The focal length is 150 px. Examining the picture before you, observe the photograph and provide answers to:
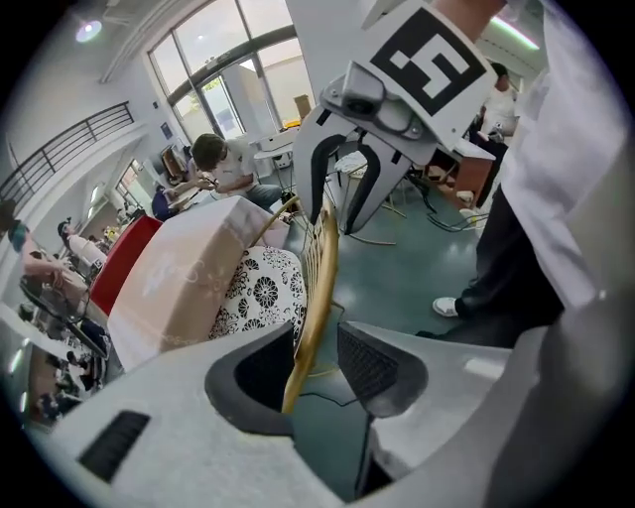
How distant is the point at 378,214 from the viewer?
1.194m

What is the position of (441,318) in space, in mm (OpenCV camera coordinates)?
(657, 365, 628)

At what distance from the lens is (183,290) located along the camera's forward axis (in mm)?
261

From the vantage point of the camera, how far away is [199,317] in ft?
0.943

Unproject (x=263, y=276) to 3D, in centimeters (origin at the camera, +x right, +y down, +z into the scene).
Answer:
(-17.4, 8.2, 45.9)

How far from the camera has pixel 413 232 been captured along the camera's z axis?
1.004 meters

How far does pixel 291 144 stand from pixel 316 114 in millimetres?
913

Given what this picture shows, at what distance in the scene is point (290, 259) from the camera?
461 mm

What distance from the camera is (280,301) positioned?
0.399 meters

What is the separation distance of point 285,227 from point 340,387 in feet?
2.586

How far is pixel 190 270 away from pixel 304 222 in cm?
110.2

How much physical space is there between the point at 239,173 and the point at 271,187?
289 millimetres

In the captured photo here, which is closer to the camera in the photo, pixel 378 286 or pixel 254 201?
pixel 378 286

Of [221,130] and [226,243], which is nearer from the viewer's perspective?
[226,243]

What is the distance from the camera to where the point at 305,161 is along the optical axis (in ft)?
0.409

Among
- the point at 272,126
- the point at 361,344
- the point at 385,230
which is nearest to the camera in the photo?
the point at 361,344

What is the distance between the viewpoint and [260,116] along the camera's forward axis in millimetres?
2018
